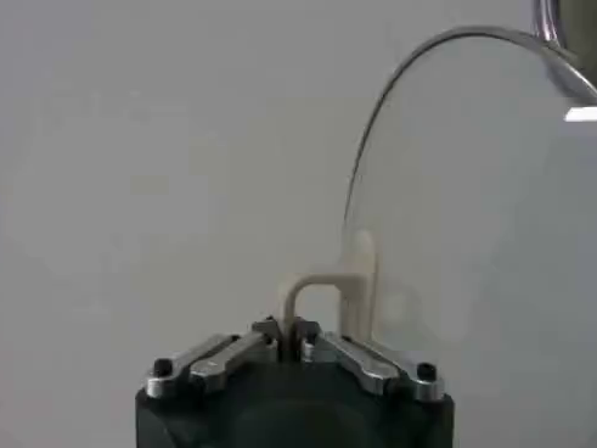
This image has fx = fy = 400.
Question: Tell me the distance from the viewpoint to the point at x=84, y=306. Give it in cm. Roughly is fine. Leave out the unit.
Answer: 60

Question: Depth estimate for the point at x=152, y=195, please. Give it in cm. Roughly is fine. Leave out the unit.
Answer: 59

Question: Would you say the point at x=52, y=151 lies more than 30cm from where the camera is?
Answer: Yes.

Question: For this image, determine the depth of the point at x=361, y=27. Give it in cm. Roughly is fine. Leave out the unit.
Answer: 52

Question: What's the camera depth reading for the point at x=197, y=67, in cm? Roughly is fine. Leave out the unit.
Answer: 55

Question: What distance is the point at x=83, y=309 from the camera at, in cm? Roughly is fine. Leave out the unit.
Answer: 60

